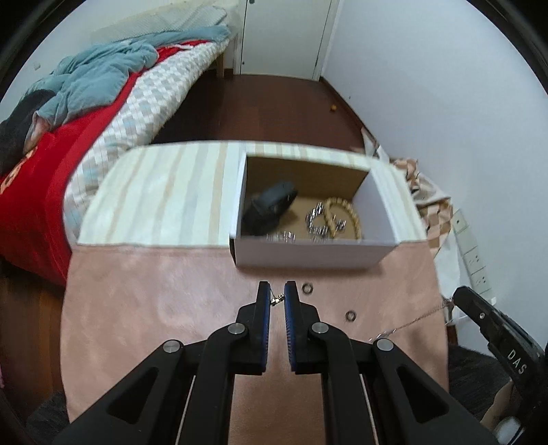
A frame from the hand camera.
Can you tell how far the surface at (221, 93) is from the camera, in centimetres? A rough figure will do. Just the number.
142
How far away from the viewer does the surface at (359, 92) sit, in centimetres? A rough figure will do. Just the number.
126
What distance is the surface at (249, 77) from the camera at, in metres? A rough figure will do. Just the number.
1.72
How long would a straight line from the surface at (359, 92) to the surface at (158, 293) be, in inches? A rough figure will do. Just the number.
68
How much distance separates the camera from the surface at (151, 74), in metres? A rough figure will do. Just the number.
0.50
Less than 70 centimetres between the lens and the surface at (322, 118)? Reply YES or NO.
NO
